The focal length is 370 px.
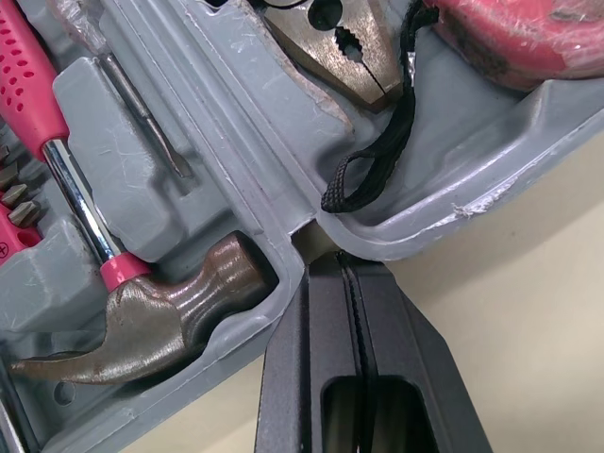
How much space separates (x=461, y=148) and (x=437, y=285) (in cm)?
3.6

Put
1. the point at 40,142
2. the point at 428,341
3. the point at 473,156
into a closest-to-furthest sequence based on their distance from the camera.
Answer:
the point at 428,341, the point at 473,156, the point at 40,142

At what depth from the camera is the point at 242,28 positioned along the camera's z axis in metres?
0.100

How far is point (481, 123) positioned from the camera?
0.297 feet

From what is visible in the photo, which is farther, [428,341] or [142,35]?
[142,35]

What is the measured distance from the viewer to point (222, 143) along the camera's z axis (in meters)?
0.095

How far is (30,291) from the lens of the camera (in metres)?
0.107

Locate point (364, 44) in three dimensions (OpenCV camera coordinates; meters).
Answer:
(0.015, -0.046, 0.091)

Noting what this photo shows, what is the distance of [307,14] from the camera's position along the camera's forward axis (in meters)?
0.096

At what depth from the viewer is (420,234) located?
84 mm

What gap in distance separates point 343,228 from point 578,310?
0.063 m

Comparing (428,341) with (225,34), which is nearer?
(428,341)

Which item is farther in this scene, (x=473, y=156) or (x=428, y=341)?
(x=473, y=156)

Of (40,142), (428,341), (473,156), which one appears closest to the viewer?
(428,341)

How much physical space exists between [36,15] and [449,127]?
0.140m

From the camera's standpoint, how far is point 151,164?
0.343 ft

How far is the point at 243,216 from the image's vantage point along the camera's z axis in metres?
0.093

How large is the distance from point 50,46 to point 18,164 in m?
0.041

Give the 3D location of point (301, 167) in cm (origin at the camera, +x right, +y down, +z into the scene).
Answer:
(-0.1, -1.6, 9.3)

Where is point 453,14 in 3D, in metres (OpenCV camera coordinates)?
(0.035, -0.051, 0.087)

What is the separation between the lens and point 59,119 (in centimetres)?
11.5

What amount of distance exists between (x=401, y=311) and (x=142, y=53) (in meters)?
0.098

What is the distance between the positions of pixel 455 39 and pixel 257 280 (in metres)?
0.078
